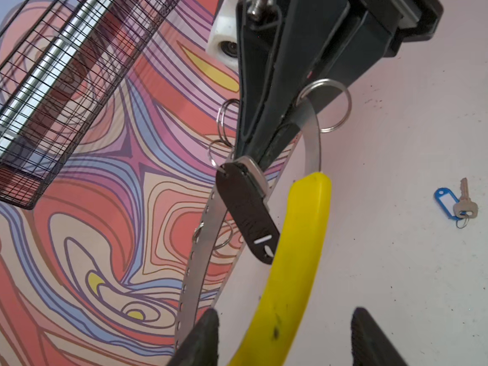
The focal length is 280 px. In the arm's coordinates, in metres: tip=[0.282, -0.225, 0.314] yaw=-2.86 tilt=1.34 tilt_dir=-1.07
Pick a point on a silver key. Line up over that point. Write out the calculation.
Silver key: pixel (466, 208)
Where the gripper would land: (282, 328)
Error right in the image ≈ 0.049 m
Error up in the image ≈ 0.185 m
Image right, in the arm's axes = (cos(yaw), sin(yaw)) = (cos(-2.86), sin(-2.86)) = (-0.961, -0.278)
Image up, in the arm's axes = (-sin(yaw), cos(yaw)) = (0.278, -0.961)
Move = error right · image right + error up · image up = 0.049 · (-0.961, -0.278) + 0.185 · (0.278, -0.961) = (0.004, -0.191) m
New position = tip + move = (0.282, -0.225) + (0.004, -0.191) = (0.286, -0.416) m
Distance to move = √(0.004² + (-0.191)²) = 0.191 m
Already lined up (within 0.02 m)? 0.191 ≥ 0.02, so no
